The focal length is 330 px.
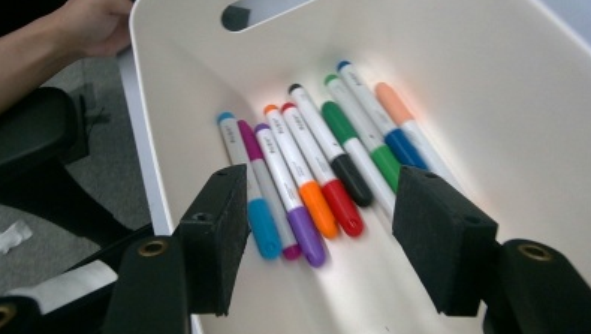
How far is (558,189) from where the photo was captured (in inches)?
6.99

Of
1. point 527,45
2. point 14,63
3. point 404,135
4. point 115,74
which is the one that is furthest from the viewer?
point 115,74

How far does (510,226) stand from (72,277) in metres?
0.444

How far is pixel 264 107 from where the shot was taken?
310 millimetres

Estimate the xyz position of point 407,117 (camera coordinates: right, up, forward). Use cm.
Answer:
(9.3, 4.1, 27.2)

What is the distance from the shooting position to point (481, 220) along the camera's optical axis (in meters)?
0.071

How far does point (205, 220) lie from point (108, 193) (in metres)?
1.223

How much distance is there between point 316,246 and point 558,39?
0.183m

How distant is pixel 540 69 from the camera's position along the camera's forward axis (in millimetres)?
158

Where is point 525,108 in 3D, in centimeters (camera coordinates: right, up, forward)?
(12.6, 3.2, 17.8)

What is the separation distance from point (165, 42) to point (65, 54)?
19.5cm

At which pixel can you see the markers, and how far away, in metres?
(305, 172), 0.267 metres

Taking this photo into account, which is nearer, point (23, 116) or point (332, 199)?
point (332, 199)

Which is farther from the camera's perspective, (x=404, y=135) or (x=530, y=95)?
(x=404, y=135)

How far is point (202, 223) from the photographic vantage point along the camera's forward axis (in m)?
0.071

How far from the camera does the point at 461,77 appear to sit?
219 millimetres

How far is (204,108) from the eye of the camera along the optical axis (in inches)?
10.04

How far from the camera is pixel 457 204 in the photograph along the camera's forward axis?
7.8 cm
